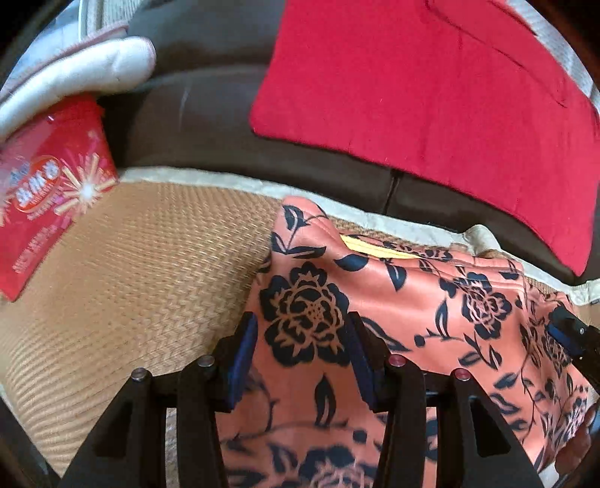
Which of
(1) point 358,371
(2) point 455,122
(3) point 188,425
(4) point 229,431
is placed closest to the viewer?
(3) point 188,425

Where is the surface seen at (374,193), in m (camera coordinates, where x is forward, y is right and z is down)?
(0.359, 0.127, -0.108)

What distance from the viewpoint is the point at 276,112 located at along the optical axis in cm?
33.4

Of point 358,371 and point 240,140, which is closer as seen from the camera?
point 358,371

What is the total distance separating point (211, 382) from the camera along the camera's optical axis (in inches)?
2.69

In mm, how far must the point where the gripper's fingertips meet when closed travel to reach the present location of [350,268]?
66

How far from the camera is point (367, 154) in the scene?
33.9 centimetres

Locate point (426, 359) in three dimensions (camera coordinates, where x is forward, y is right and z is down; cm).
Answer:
(15.2, 10.3, 8.1)

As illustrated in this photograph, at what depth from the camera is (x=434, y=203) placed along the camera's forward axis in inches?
13.76

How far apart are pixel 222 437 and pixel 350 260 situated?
155 mm

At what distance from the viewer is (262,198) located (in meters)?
0.26

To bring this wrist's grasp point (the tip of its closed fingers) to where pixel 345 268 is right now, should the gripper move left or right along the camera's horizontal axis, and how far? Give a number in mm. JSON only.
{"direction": "right", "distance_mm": 36}

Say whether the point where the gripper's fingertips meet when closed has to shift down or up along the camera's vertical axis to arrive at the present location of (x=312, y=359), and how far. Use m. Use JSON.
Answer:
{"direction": "down", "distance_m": 0.031}

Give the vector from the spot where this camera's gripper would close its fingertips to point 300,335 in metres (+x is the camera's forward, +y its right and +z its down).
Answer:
(0.019, 0.002, 0.017)

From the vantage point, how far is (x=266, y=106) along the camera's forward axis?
331mm

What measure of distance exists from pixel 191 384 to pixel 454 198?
451 mm

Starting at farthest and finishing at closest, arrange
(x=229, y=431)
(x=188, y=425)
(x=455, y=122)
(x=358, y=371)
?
(x=455, y=122) > (x=229, y=431) > (x=358, y=371) > (x=188, y=425)

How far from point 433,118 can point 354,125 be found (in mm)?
147

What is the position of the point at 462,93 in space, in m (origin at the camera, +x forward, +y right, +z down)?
(0.260, 0.301, -0.303)

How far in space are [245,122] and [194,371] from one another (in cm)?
39.8

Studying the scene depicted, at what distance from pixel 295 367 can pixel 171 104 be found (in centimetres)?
47.6

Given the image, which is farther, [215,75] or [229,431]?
[215,75]

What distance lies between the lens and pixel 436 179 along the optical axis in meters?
0.34

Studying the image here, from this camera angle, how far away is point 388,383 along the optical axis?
0.07 metres

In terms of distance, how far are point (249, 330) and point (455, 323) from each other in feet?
0.61

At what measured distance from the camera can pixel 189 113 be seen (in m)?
0.34
